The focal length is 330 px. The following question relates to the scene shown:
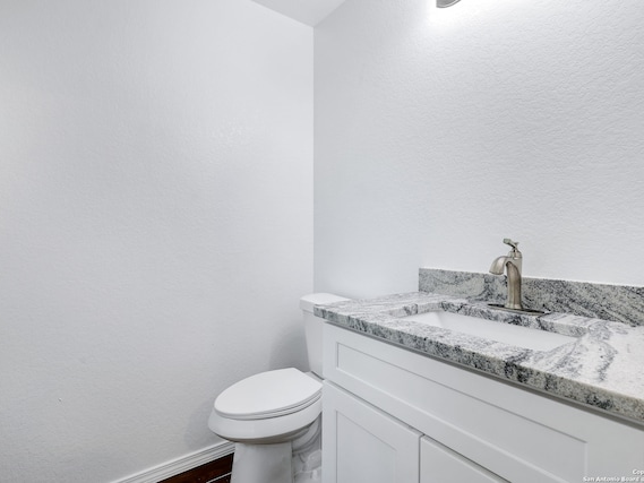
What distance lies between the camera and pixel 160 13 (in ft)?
5.01

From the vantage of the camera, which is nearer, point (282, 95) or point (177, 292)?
point (177, 292)

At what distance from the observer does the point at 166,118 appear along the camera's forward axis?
155 cm

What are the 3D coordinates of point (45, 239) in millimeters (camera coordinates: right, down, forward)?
(-1095, -9, 1290)

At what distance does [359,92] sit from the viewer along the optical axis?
169 centimetres

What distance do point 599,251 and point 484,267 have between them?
318mm

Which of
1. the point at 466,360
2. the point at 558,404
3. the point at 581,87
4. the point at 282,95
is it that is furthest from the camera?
the point at 282,95

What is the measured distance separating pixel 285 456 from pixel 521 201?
1.33m

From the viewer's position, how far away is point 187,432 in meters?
1.58

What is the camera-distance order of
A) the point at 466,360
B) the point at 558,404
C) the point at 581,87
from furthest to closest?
1. the point at 581,87
2. the point at 466,360
3. the point at 558,404

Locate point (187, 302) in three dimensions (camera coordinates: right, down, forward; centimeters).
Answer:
(-66, 30, 161)

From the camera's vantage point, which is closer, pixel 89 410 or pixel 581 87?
pixel 581 87

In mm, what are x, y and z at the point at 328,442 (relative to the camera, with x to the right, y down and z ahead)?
(20, 609, 995)

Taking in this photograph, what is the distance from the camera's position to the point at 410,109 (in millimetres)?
1430

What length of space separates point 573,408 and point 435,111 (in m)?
1.13

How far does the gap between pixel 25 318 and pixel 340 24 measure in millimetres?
2025

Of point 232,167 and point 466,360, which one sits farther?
point 232,167

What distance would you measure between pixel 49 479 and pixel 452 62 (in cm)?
226

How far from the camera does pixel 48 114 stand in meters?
1.29

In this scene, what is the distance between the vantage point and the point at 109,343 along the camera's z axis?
1410 mm

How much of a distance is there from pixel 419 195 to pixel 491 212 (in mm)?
313

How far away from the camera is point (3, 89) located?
3.98 feet

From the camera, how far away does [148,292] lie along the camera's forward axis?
1.51 meters
